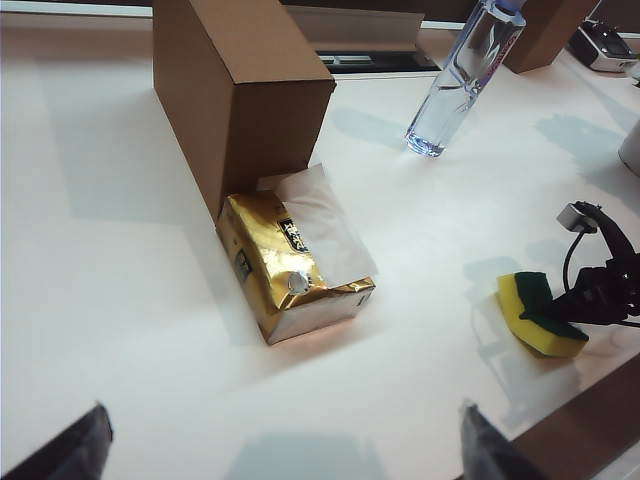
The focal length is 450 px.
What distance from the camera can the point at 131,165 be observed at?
1.600 ft

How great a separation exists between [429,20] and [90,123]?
2.298 ft

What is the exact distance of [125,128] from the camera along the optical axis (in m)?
0.519

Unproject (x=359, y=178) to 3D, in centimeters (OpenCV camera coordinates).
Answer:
(4.0, -8.2, 58.9)

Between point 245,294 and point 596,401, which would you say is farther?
point 596,401

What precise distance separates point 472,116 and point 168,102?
0.505 meters

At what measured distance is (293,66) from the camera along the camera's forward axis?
37.5cm

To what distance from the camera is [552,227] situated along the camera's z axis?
0.651 m

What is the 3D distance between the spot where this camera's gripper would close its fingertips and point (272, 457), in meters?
0.288

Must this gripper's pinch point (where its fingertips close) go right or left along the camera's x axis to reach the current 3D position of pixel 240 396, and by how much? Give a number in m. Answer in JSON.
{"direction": "left", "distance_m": 0.063}

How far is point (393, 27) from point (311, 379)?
685mm

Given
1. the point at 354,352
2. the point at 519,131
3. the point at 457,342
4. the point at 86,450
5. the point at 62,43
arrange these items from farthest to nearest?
1. the point at 519,131
2. the point at 62,43
3. the point at 457,342
4. the point at 354,352
5. the point at 86,450

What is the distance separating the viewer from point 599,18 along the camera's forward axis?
1.179 m

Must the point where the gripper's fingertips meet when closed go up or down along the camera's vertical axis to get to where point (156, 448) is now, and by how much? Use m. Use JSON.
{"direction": "down", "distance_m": 0.113}

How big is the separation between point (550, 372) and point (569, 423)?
5.2cm

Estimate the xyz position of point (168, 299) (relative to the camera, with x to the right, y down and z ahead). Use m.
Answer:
(-0.143, 0.052, 0.406)

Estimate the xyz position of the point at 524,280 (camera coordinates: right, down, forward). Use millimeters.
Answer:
(220, 44, 511)

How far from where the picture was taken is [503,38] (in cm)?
53.1

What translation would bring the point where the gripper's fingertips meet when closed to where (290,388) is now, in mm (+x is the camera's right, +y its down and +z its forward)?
(-23, 88, 293)

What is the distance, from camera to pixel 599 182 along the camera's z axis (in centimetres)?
77.5

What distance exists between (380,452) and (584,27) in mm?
1174

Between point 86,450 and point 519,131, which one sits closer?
point 86,450

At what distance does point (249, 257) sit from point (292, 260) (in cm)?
3.9

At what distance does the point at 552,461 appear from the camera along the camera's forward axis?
0.425 metres

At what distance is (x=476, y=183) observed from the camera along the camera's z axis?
26.10 inches

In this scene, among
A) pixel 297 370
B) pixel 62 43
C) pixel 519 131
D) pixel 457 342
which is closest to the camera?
pixel 297 370
